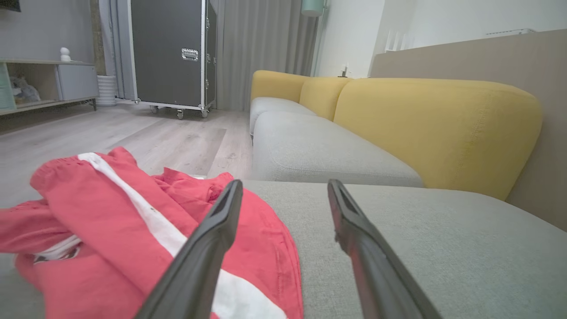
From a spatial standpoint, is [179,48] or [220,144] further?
[179,48]

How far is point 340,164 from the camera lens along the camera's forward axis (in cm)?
70.8

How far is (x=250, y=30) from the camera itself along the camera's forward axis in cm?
312.6

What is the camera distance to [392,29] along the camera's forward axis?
5.548 feet

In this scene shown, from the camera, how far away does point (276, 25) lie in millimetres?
3149

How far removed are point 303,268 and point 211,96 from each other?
9.645 ft

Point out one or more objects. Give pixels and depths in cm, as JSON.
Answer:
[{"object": "red garment", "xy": [110, 212], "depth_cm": 19.3}, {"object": "black flight case", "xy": [173, 53], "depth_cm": 215.7}]

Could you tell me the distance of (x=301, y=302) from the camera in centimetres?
19.5

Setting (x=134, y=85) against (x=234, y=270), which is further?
(x=134, y=85)

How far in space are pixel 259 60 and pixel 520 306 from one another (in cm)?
363.2

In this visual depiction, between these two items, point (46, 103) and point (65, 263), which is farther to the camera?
point (46, 103)

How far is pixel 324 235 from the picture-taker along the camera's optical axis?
295 mm

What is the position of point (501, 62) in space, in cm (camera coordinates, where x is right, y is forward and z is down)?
(89.6, 84.0, -44.2)

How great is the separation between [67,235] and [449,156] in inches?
36.66

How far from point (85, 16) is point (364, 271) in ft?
12.176

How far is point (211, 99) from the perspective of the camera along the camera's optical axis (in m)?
2.885

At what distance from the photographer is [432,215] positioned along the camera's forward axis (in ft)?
1.281

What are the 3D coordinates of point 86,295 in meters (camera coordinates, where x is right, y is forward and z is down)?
(-0.127, 0.132, 0.081)
